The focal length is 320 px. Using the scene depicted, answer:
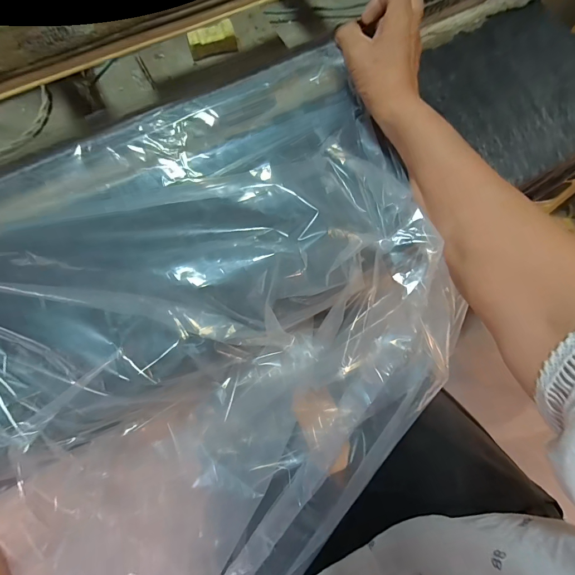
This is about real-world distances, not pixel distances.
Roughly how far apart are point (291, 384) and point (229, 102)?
0.294 meters

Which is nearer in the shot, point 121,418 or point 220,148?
point 121,418

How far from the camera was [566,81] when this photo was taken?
363 millimetres

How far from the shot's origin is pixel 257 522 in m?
0.290

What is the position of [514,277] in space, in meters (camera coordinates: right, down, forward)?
(0.176, -0.008, 0.247)

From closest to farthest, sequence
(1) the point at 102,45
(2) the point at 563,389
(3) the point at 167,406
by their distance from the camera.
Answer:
(2) the point at 563,389
(1) the point at 102,45
(3) the point at 167,406

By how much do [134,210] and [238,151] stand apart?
0.117m

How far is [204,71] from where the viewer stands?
0.328 m

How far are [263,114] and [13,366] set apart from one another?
0.317 meters

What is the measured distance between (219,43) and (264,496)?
45.0cm

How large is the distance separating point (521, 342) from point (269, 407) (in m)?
0.229

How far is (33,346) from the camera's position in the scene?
25.7 centimetres

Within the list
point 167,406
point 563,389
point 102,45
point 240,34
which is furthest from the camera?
point 240,34

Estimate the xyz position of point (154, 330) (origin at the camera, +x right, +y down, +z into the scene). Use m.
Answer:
(-0.115, 0.037, 0.275)

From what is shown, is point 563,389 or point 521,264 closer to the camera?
point 563,389

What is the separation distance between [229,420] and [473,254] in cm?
27.0

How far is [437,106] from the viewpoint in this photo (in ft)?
1.167

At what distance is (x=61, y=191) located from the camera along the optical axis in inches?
11.52

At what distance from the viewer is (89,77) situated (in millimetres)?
287

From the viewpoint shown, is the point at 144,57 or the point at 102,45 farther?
the point at 144,57

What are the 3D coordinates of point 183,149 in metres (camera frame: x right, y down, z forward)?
(-0.101, -0.134, 0.309)

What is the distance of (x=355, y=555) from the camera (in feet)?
1.018

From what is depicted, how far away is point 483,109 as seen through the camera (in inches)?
14.00
